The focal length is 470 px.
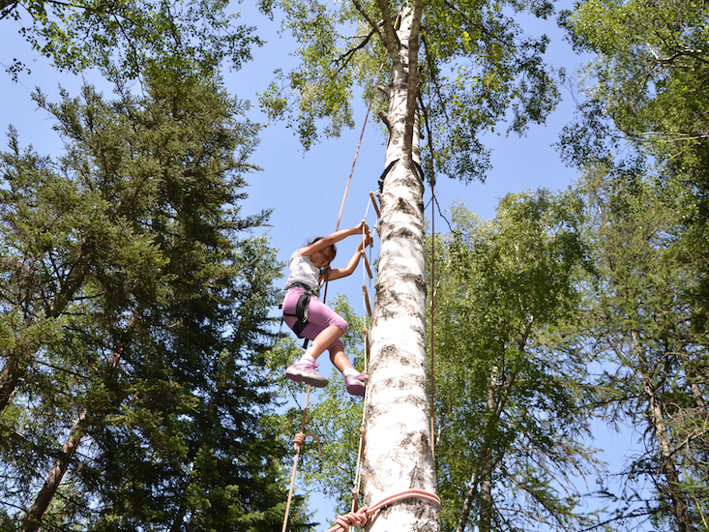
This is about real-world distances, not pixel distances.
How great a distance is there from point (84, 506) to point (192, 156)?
298 inches

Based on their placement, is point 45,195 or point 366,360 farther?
point 45,195

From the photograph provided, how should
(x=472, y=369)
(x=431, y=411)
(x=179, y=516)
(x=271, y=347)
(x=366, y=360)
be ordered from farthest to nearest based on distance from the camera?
(x=271, y=347)
(x=472, y=369)
(x=179, y=516)
(x=366, y=360)
(x=431, y=411)

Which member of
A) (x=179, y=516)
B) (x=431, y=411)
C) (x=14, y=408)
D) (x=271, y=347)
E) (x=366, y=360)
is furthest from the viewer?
(x=271, y=347)

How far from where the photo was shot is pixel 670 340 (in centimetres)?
882

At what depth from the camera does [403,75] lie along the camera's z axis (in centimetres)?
390

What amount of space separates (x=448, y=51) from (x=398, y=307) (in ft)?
18.1

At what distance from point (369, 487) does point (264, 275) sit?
1114cm

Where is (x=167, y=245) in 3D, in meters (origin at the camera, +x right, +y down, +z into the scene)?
(-3.73, -0.41, 9.27)

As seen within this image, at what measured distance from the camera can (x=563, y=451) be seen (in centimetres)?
976

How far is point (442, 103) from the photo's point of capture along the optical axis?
6314 mm

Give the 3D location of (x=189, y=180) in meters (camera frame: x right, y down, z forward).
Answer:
(-3.61, -1.87, 10.14)

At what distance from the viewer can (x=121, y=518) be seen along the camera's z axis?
7.76 metres

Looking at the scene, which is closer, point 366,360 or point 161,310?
point 366,360

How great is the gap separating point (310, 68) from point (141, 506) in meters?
7.69

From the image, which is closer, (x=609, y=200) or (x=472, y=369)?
(x=472, y=369)

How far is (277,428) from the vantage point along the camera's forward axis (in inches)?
421

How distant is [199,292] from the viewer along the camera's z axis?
33.2ft

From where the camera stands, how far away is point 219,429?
931cm

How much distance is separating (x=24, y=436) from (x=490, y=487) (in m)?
8.36

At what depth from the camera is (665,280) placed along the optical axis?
9012 mm

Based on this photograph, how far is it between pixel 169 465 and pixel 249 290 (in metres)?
5.14

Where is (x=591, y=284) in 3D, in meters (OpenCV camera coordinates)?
(5.17, 0.41, 10.27)
